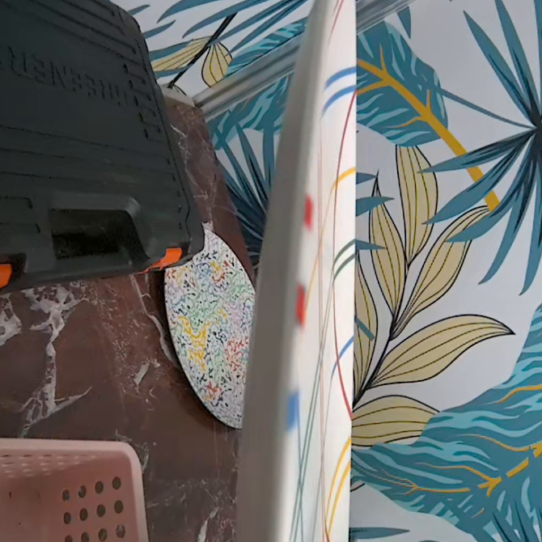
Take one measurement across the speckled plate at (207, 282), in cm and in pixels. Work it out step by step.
Actual size ≈ 24.7 cm
Edges: (207, 226), (213, 413)
Size in the image = sqrt((213 - 207)^2 + (413 - 226)^2) = 187 px
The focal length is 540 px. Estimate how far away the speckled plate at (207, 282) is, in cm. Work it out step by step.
Distance = focal length * actual size / size in the image = 540 * 24.7 / 187 = 71.3 cm
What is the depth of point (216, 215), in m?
0.833
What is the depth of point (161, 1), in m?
0.653
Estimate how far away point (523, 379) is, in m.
0.779
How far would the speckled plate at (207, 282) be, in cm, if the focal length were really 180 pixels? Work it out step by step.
Distance = focal length * actual size / size in the image = 180 * 24.7 / 187 = 23.8 cm
